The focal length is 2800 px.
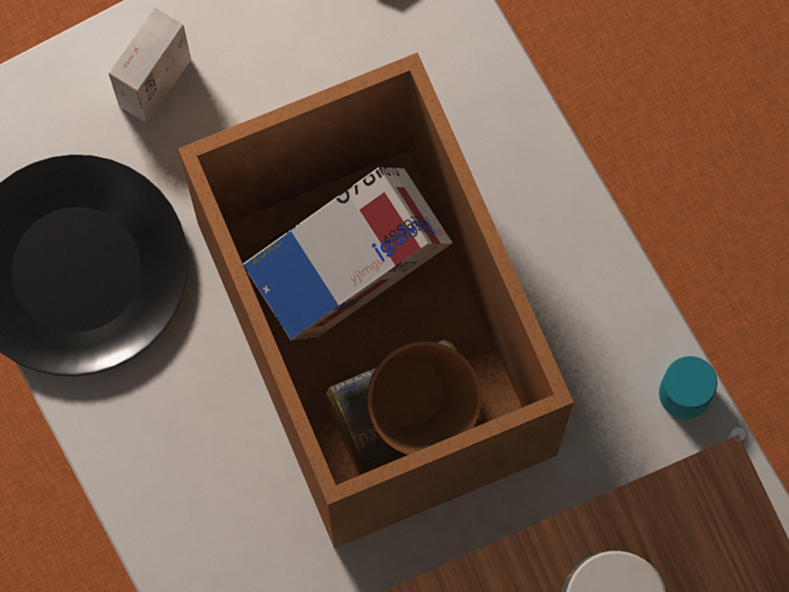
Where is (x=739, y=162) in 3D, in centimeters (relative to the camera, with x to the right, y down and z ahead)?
(40.3, -15.6, 327.6)

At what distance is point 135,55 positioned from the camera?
2.306 meters

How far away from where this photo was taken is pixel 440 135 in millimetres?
2153

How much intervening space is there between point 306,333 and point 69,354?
10.99 inches

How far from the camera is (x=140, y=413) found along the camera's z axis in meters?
2.326

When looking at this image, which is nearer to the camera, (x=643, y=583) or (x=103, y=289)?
(x=643, y=583)

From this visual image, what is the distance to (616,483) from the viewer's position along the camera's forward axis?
2.312 metres

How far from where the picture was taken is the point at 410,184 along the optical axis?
214.9cm

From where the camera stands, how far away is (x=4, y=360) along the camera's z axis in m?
3.221

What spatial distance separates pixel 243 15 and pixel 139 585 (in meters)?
0.498

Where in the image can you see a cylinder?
(688,387)

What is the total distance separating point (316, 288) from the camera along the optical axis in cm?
211.2

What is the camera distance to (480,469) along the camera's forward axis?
7.285 feet

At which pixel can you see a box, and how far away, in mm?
(150, 65), 2304 mm

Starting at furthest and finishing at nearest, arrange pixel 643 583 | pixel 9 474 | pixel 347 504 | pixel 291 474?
1. pixel 9 474
2. pixel 291 474
3. pixel 347 504
4. pixel 643 583

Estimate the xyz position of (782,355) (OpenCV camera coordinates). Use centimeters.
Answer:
(44.6, 6.9, 322.1)

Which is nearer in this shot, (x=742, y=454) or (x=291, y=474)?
(x=742, y=454)

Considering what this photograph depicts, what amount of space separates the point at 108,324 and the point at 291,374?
0.520 ft

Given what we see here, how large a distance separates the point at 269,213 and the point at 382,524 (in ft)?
0.935
